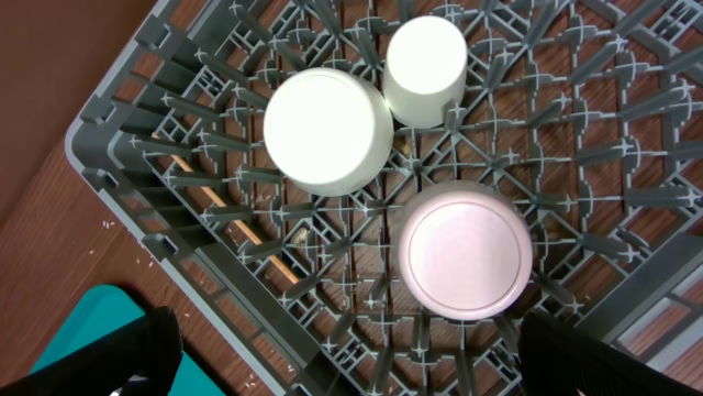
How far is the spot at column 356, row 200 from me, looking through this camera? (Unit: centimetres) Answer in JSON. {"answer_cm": 37.2}
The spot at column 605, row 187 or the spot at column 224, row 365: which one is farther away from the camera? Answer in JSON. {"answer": "spot at column 224, row 365"}
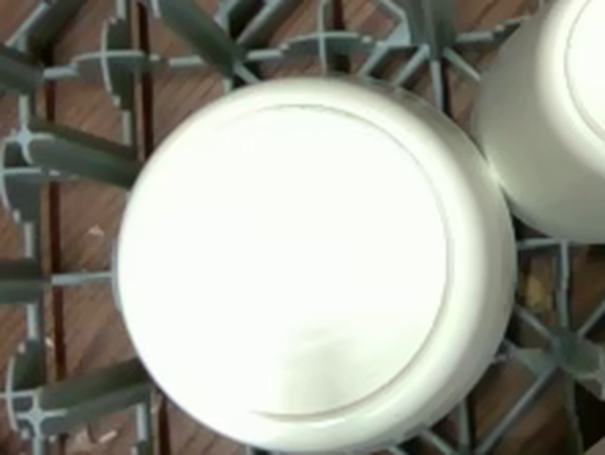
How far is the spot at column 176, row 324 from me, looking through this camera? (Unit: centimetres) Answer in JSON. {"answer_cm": 23.8}
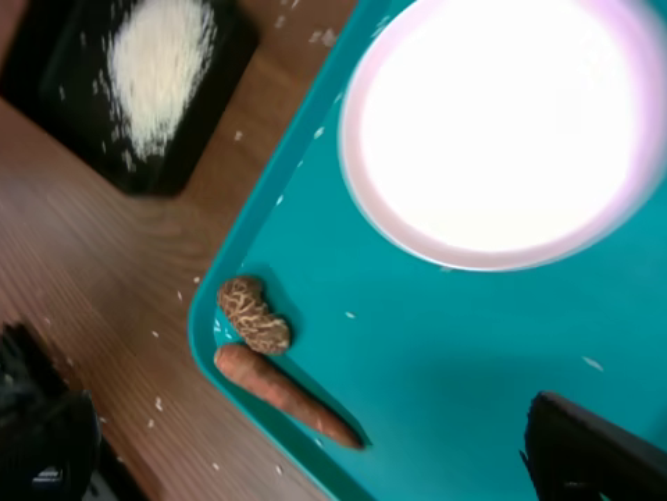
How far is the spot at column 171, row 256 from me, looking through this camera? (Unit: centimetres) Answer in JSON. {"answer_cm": 39.6}
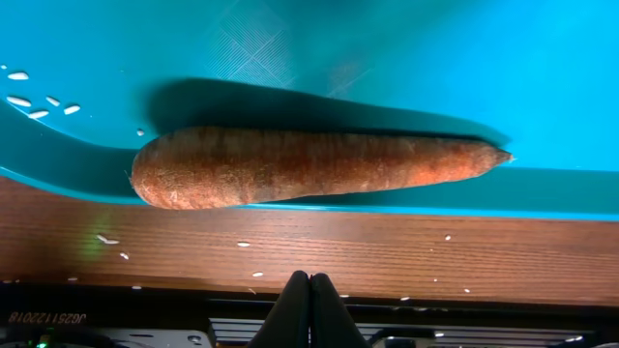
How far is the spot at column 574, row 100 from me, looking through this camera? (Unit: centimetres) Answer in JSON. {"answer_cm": 10.1}
